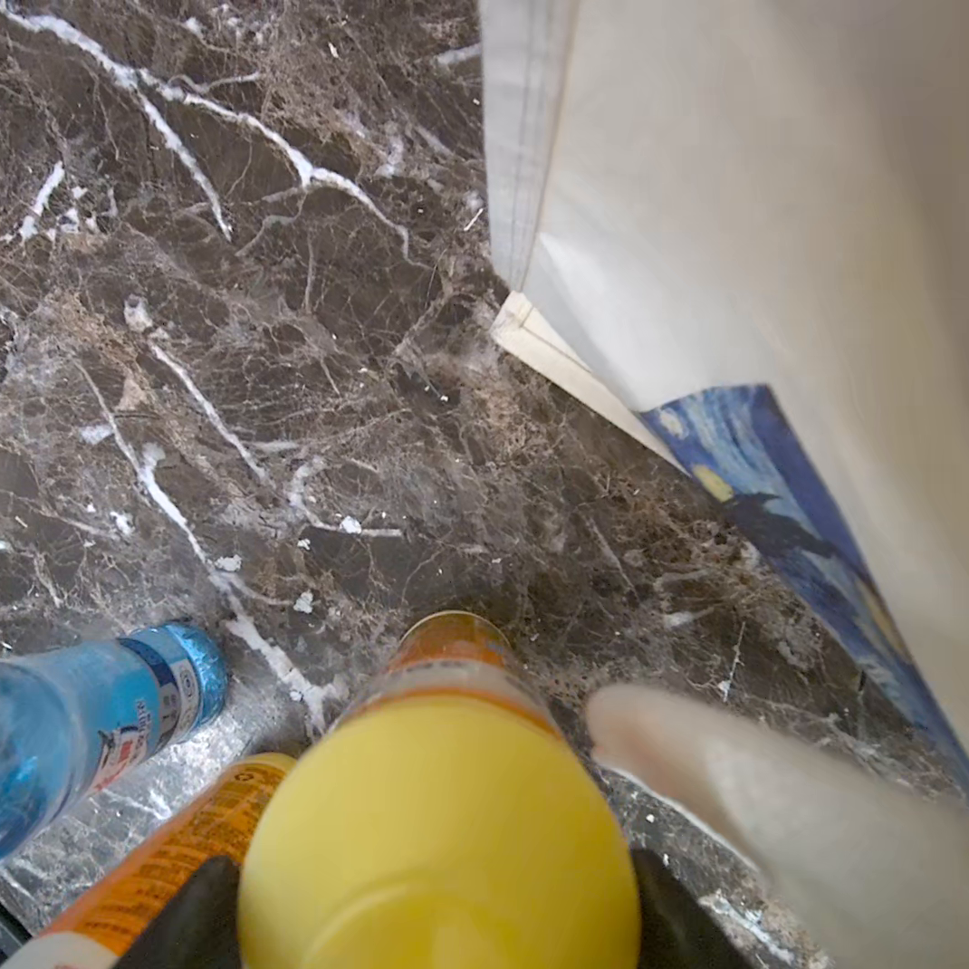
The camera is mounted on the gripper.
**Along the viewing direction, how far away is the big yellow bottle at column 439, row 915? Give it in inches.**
approximately 2.7in

